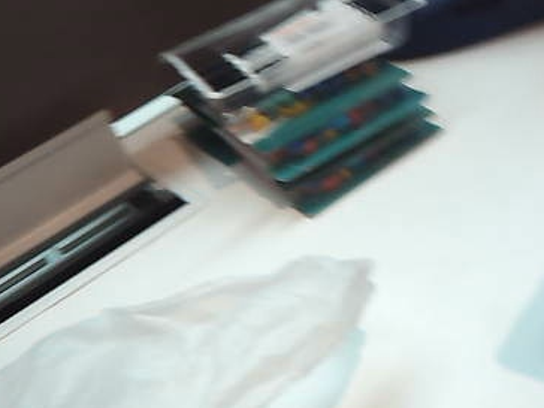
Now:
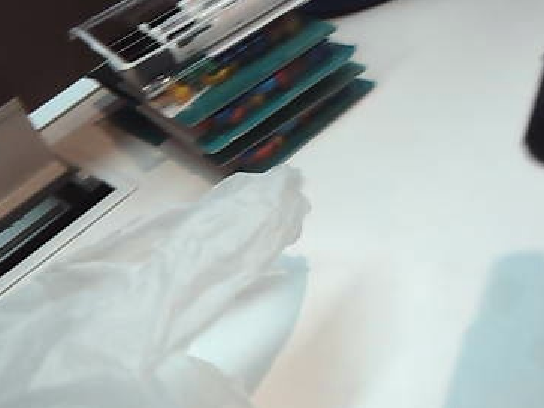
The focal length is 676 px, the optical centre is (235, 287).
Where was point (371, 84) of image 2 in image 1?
[439, 128]
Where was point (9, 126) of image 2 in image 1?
[92, 137]
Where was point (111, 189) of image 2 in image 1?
[182, 202]
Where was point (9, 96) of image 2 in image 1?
[94, 107]
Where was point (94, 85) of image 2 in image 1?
[177, 102]
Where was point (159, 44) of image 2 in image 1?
[243, 75]
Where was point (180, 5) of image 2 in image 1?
[265, 39]
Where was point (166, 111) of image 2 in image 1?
[242, 137]
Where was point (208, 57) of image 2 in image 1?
[287, 90]
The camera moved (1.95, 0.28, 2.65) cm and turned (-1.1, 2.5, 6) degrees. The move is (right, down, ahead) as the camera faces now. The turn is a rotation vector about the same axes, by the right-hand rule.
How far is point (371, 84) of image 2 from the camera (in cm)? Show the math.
Match in image 1: (439, 128)
Lens distortion: small
Without the rotation = (439, 128) rotated by (1.1, -2.5, -6) degrees = (390, 97)
Disparity in x = 390 - 371 = 19 px
Pixels from centre = 390 - 235 = 155 px
Depth = (focal length × move right - pixels from centre × move ahead) / disparity = (676 × 1.95 - 155 × 2.65) / 19 = (1318.2 - 410.75) / 19 = 907.45 / 19 = 47.8 cm
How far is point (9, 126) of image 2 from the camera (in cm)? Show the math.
Match in image 1: (92, 137)
Lens distortion: small
Without the rotation = (92, 137) rotated by (1.1, -2.5, -6) degrees = (44, 139)
Disparity in x = 44 - 9 = 35 px
Pixels from centre = 44 - 235 = -191 px
Depth = (focal length × move right - pixels from centre × move ahead) / disparity = (676 × 1.95 - (-191) × 2.65) / 35 = (1318.2 - (-506.15)) / 35 = 1824.35 / 35 = 52.1 cm
